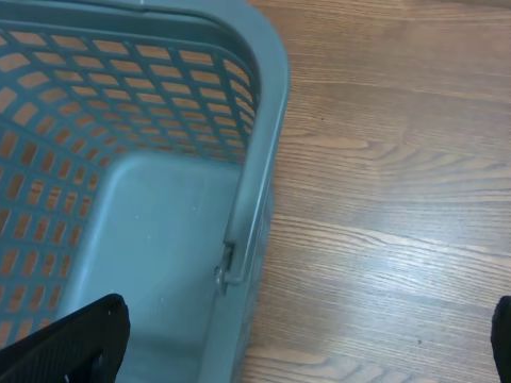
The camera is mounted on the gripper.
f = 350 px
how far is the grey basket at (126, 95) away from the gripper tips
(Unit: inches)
13.0 inches.
